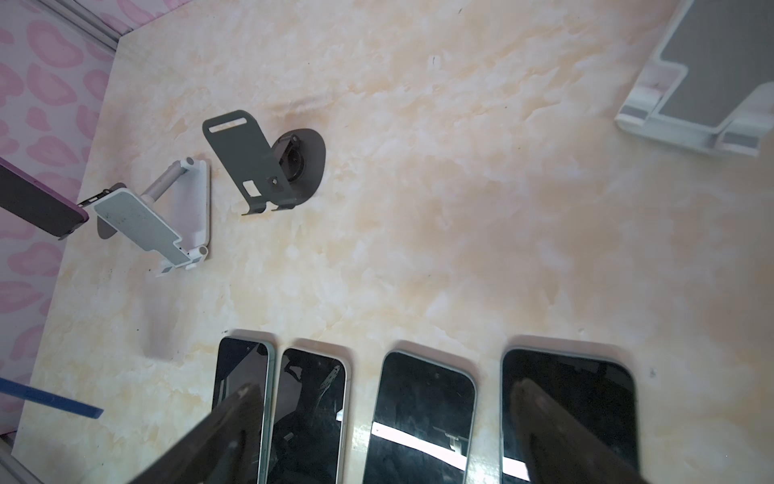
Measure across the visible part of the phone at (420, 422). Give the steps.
Real size ~ 7.1 cm
Edges: (373, 415), (471, 430)
Size in the image = sqrt((471 - 373)**2 + (430 - 415)**2) = 99 px
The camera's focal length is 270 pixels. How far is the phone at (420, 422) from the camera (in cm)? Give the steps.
Depth = focal length * real size / size in the image = 270 * 7.1 / 99 = 19.4 cm
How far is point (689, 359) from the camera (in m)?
0.15
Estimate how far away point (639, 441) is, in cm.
14.8
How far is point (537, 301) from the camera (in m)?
0.19
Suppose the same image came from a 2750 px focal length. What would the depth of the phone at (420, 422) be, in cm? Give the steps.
Depth = focal length * real size / size in the image = 2750 * 7.1 / 99 = 197.2 cm
